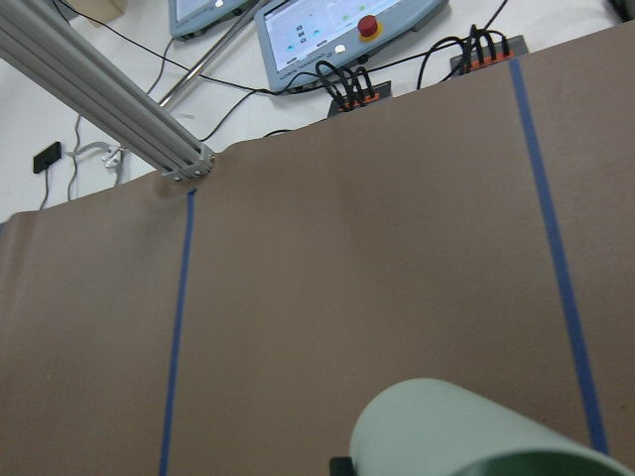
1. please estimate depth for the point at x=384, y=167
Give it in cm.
About 49.0 cm
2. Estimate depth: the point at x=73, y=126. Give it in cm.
About 98.4 cm
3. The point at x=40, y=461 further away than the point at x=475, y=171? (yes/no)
Yes
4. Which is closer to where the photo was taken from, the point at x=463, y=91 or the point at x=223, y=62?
The point at x=463, y=91
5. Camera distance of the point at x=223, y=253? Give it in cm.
About 53.7 cm
